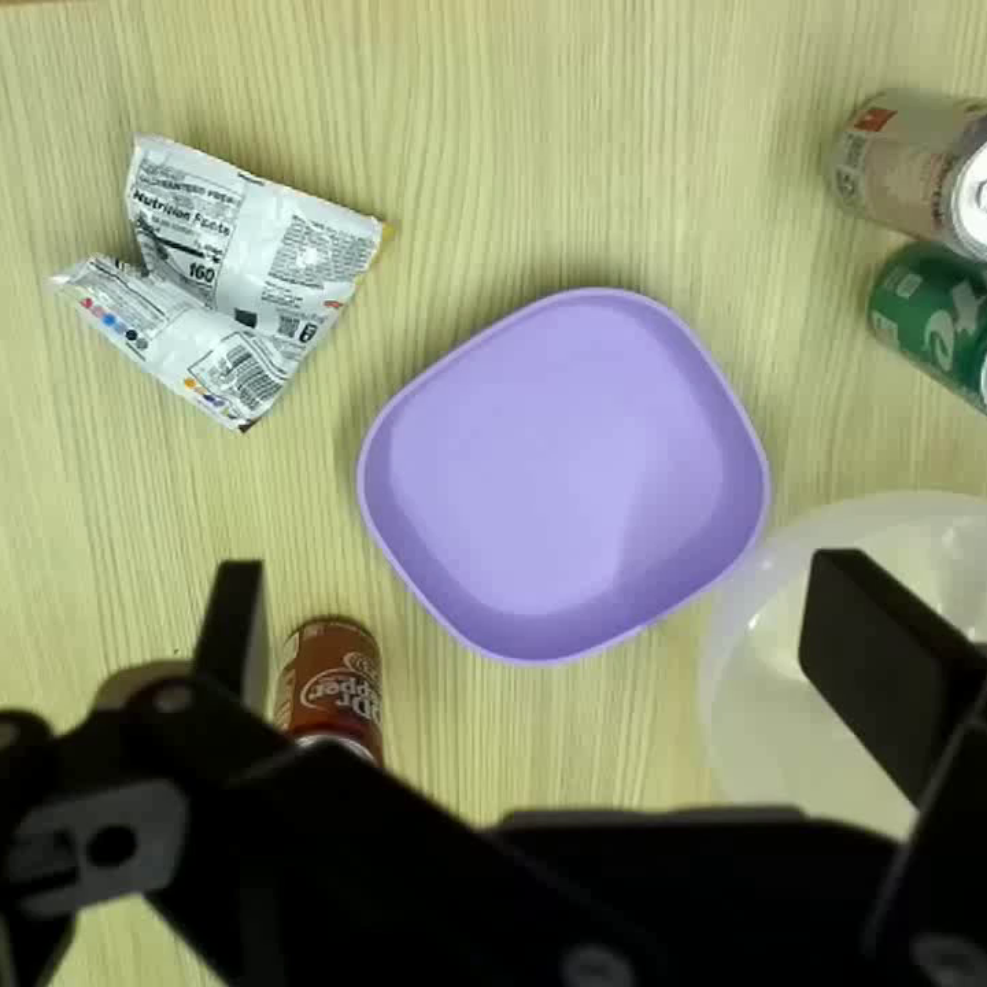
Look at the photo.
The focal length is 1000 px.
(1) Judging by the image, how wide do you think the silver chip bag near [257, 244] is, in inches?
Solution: 2.4
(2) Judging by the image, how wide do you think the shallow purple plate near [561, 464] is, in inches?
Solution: 7.3
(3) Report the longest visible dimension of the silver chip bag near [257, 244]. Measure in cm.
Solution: 11.0
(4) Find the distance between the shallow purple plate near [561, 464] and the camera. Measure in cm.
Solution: 51.8
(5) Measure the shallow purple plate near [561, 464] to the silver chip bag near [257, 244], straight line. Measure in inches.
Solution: 7.6
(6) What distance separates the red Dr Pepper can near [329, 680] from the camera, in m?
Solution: 0.505
